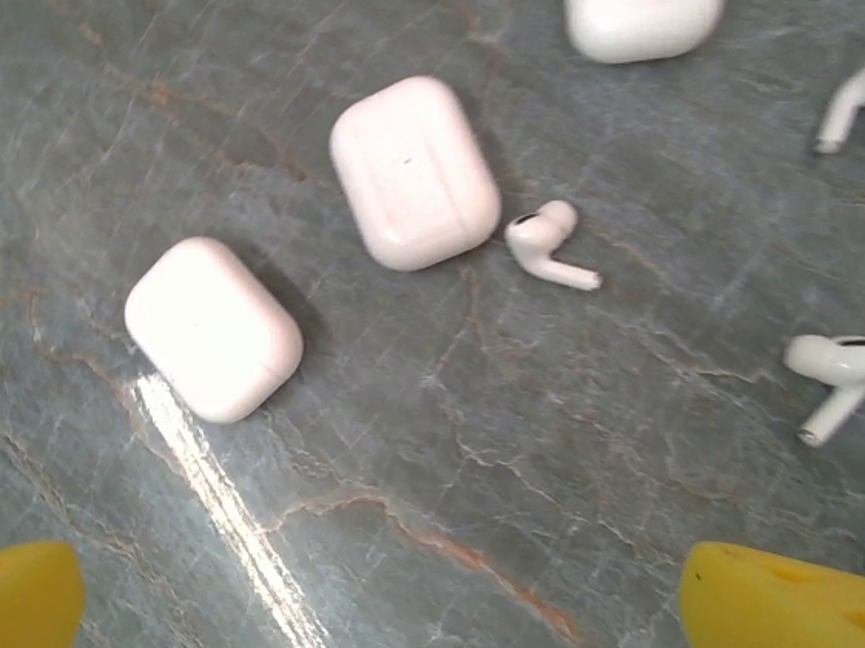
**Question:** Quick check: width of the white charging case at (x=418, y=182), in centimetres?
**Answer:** 4.5

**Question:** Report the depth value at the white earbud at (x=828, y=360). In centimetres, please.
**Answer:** 16.7

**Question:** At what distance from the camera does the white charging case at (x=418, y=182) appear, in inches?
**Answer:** 7.3

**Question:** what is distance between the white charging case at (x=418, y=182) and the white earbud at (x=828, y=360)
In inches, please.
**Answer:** 5.0

